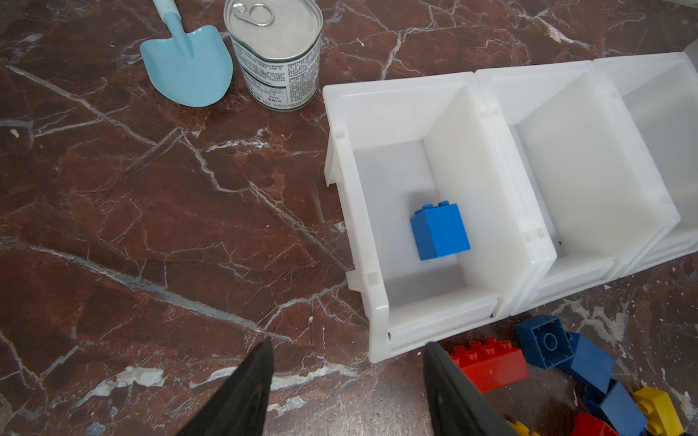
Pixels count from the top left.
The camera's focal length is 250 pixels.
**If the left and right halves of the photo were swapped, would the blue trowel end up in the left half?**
no

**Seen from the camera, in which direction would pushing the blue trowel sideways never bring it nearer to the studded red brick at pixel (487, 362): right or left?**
left

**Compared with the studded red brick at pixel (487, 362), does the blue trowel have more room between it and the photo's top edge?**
no

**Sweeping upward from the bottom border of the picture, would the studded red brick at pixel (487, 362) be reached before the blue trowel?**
yes

